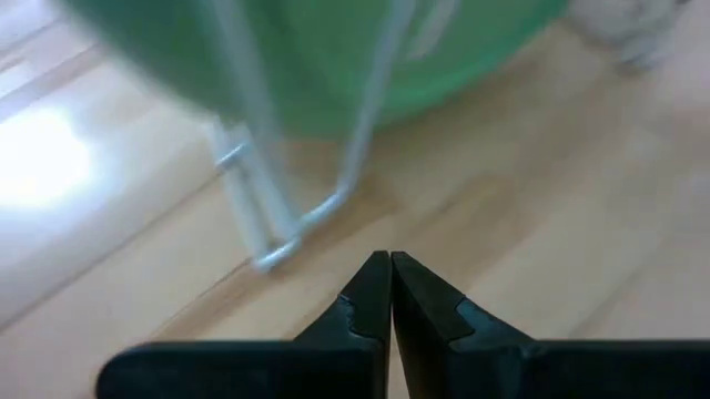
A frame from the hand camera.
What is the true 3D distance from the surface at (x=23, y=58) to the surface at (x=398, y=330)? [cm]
34.6 centimetres

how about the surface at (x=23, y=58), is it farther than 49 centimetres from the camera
no

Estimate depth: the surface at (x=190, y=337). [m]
0.181 metres

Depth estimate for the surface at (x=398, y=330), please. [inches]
3.6 inches

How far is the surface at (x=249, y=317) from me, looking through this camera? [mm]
184 millimetres

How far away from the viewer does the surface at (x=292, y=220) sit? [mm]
203 millimetres

